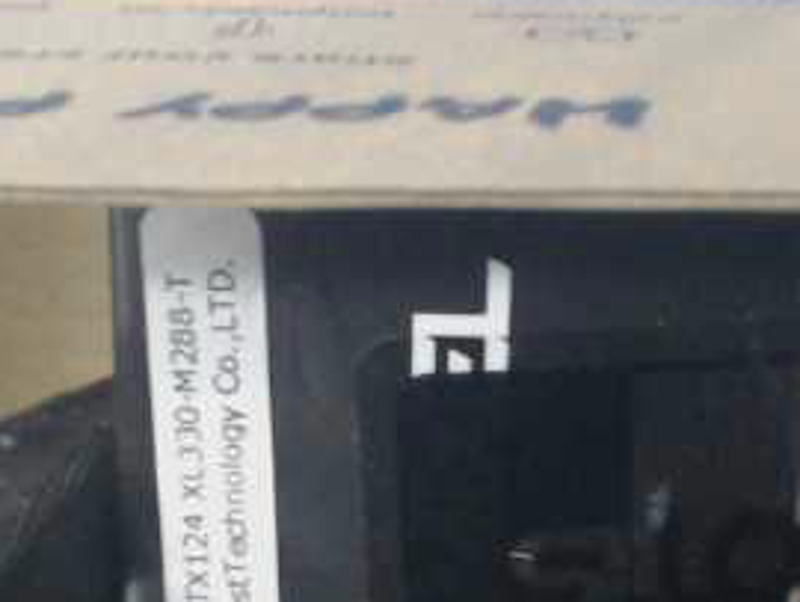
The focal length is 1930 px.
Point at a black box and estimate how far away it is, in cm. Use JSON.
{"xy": [466, 470], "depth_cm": 12.5}
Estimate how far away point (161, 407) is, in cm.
12.5
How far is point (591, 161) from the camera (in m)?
0.115
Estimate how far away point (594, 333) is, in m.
0.122
